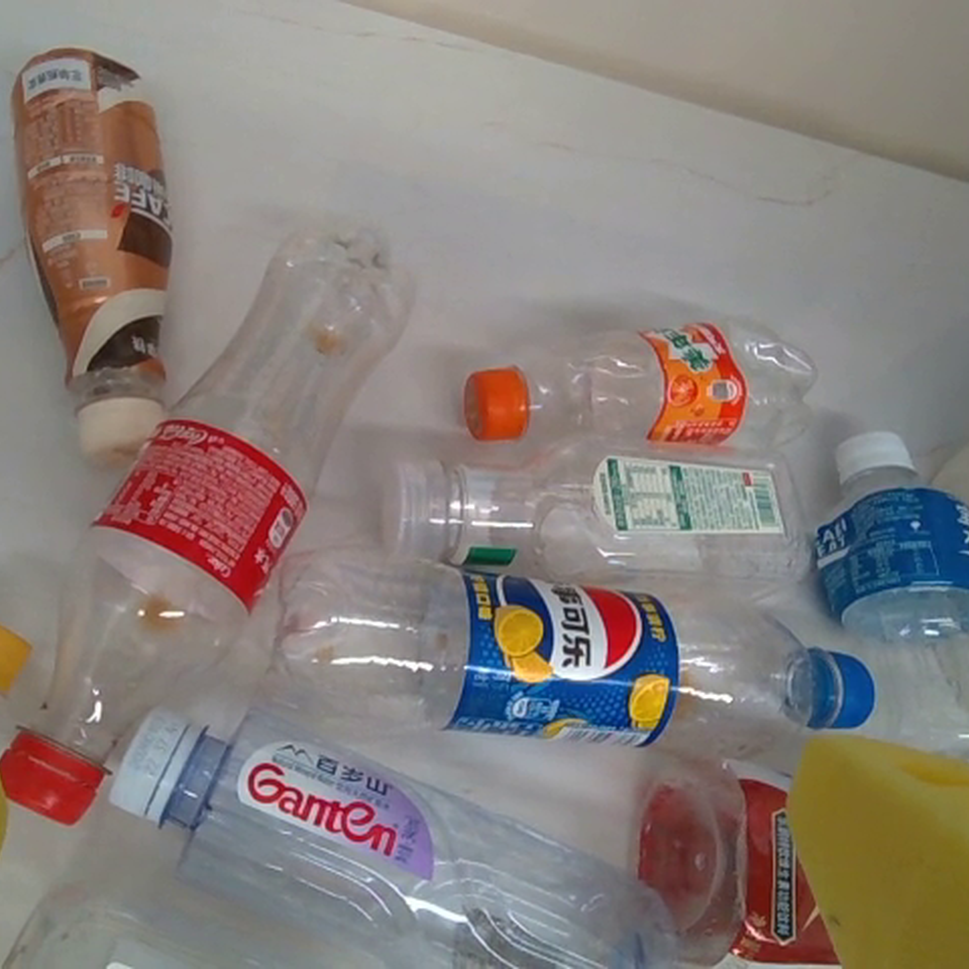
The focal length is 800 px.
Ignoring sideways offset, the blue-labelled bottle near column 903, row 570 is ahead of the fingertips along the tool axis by 20.2 cm.
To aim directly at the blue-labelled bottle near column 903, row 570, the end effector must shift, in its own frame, down.
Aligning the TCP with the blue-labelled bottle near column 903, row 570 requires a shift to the right.
